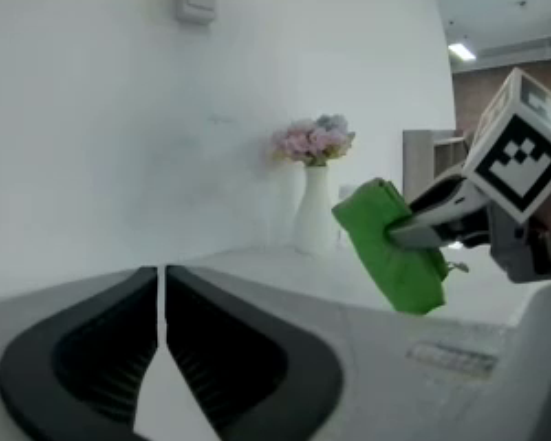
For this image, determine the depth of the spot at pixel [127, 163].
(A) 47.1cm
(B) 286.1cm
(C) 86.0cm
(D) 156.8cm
A
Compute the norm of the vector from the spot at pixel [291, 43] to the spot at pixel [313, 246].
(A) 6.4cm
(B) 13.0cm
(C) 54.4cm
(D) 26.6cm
C
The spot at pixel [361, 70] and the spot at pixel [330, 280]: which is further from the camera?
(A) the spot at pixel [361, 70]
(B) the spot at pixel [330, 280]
A
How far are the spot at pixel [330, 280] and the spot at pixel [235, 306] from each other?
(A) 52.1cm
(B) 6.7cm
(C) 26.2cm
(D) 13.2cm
A
